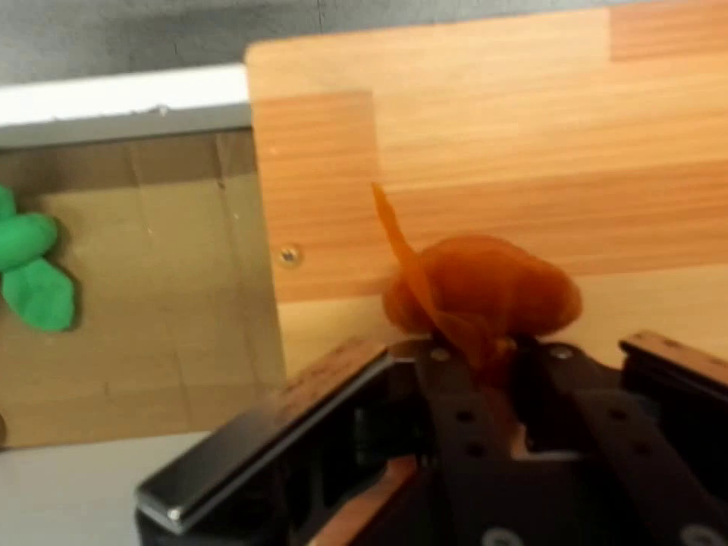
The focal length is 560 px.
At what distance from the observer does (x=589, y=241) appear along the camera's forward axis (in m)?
0.181

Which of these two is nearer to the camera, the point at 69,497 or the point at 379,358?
the point at 379,358

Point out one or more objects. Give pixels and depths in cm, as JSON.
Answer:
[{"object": "doll", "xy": [524, 291], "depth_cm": 14.8}]

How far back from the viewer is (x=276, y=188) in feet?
0.559

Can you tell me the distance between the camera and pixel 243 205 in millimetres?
255

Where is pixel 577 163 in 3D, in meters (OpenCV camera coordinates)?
(0.067, -0.035, 0.174)

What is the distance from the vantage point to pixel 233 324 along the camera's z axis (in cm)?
27.3

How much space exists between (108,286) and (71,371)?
5.3 centimetres

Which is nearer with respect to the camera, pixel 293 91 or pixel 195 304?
pixel 293 91

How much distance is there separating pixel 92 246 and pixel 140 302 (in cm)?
3.5

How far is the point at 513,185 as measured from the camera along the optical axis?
0.174 m

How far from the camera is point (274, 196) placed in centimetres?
17.1

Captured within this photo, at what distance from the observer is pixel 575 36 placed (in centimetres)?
16.7

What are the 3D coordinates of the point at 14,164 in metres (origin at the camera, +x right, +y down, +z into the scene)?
(-0.158, -0.049, 0.255)

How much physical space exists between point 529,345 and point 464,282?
26 millimetres

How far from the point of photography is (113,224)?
0.864 feet

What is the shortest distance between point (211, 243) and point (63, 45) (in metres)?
0.629

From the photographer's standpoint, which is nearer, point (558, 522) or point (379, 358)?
point (558, 522)
